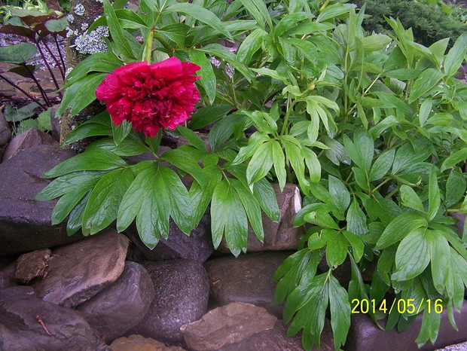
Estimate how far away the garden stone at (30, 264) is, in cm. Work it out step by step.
Edge pixels: (13, 273), (51, 254)
True size ≈ 6.9 cm
Size in the image = √((51 - 13)² + (273 - 254)²) = 42 px
Focal length ≈ 510 px
Distance = focal length × true size / size in the image = 510 × 6.9 / 42 = 83.8 cm
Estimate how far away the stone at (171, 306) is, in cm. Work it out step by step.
Edge pixels: (171, 260), (171, 342)
True size ≈ 15.6 cm
Size in the image = 342 - 260 = 82 px
Distance = focal length × true size / size in the image = 510 × 15.6 / 82 = 97.0 cm
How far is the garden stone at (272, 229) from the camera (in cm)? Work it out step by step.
Edge pixels: (223, 237), (300, 236)
True size ≈ 14.6 cm
Size in the image = √((300 - 223)² + (237 - 236)²) = 77 px
Distance = focal length × true size / size in the image = 510 × 14.6 / 77 = 96.7 cm
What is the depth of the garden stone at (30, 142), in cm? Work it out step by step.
Edge pixels: (2, 159), (58, 142)
True size ≈ 12.2 cm
Size in the image = √((58 - 2)² + (159 - 142)²) = 59 px
Distance = focal length × true size / size in the image = 510 × 12.2 / 59 = 105.5 cm
